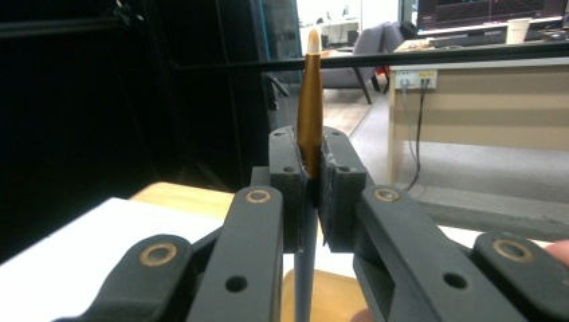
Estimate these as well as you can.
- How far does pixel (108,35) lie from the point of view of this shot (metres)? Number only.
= 1.195
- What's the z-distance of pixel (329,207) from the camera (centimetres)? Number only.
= 8.5
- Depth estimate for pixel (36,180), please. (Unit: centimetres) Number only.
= 98.4
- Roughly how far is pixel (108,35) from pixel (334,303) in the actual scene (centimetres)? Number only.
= 138.8
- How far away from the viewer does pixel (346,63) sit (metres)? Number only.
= 1.020
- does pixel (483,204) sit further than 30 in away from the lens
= yes
